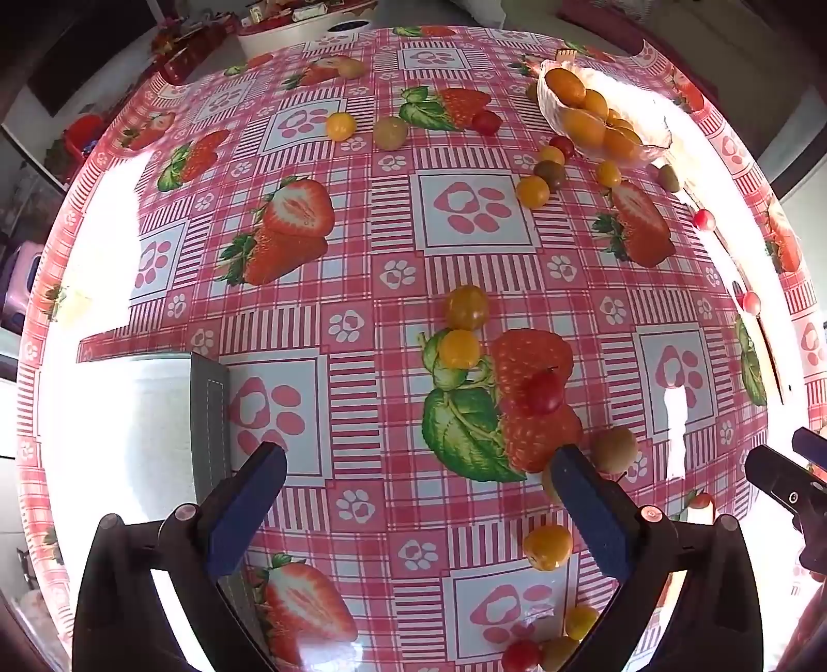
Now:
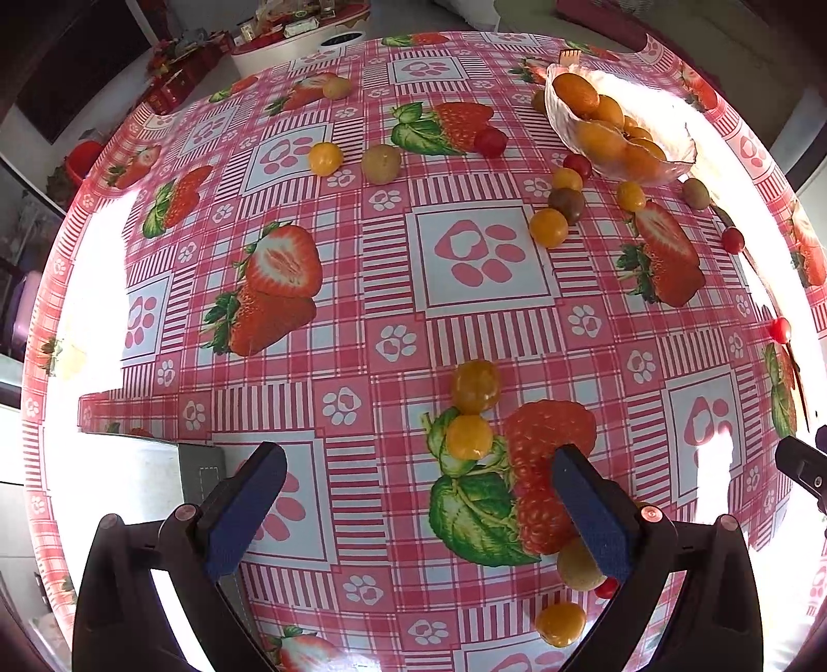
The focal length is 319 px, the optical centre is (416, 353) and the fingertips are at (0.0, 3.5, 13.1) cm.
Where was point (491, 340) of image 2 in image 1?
[480, 277]
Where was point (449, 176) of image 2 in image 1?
[449, 147]
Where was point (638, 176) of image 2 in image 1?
[614, 156]
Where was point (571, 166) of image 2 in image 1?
[555, 145]
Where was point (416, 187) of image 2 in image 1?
[420, 154]
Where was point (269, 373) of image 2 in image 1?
[280, 299]
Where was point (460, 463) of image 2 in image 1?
[451, 376]
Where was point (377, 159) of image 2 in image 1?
[387, 129]
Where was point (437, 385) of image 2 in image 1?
[432, 309]
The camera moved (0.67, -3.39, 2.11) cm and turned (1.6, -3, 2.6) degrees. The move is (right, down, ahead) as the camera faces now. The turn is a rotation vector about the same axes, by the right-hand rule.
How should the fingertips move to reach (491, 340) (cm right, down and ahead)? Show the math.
In image 1: (480, 277)
Lens distortion: small
Without the rotation = (480, 277) rotated by (-1.6, 3, -2.6) degrees = (494, 282)
Parallax in y = 282 − 340 = -58 px
Pixels from centre = 282 − 353 = -71 px
Depth = (focal length × move down − pixels from centre × move ahead) ÷ parallax = (319 × (-3.39) − (-71) × 2.11) ÷ (-58) = (-1081.41 − (-149.81)) ÷ (-58) = -931.6 ÷ (-58) = 16.1 cm
Right of the camera = (x − centre x) × depth ÷ focal length = (491 − 416) × 16.1 ÷ 319 = 3.8 cm
Down from the camera = (y − centre y) × depth ÷ focal length = (340 − 353) × 16.1 ÷ 319 = -0.7 cm
Offset = (right, down, depth) − fingertips = (3.8, -0.7, 16.1) − (0.0, 3.5, 13.1) = (3.8, -4.2, 3.0) cm
If I closed now, would that point be between the fingertips? no
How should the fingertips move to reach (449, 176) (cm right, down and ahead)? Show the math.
In image 1: (449, 147)
Lens distortion: too large to triangulate
Estimated depth ≈ 18.2 cm
Right of the camera ≈ 2.1 cm
Down from the camera ≈ -11.4 cm
Offset = (right, down, depth) − fingertips = (2.1, -11.4, 18.2) − (0.0, 3.5, 13.1) = (2.1, -14.9, 5.1) cm
If I closed now, would that point be between the fingertips? no
